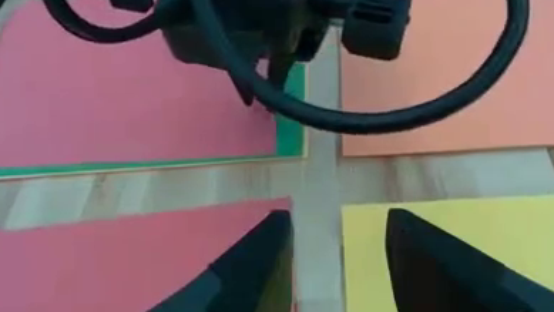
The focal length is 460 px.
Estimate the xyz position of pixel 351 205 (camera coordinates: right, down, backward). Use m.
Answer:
(0.047, 0.031, -0.290)

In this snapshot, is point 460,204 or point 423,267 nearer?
point 423,267

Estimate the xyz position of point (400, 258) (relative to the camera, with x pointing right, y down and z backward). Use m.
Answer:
(0.025, 0.021, -0.092)

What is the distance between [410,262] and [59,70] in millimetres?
423

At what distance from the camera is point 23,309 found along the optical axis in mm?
290

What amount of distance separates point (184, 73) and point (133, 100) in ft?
0.157

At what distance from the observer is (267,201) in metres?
0.304

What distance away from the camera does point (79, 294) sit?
0.289 meters

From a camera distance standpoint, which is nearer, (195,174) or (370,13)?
(370,13)

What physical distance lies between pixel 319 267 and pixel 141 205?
13.2 centimetres

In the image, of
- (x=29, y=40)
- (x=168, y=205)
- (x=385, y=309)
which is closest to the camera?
(x=385, y=309)

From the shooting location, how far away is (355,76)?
35.3 centimetres

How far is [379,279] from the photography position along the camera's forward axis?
0.847ft

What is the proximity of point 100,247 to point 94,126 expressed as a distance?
11.3cm

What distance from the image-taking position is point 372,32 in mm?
256

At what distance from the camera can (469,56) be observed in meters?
0.345

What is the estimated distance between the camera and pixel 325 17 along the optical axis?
274 millimetres

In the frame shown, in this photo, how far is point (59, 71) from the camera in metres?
0.429

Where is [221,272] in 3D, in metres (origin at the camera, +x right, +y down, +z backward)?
(-0.008, 0.018, -0.072)

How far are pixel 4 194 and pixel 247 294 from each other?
0.347 m

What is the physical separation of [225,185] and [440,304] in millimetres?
252

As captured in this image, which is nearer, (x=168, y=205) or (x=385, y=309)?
(x=385, y=309)

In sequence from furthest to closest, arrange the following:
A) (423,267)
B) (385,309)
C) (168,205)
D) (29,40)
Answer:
(29,40) → (168,205) → (385,309) → (423,267)
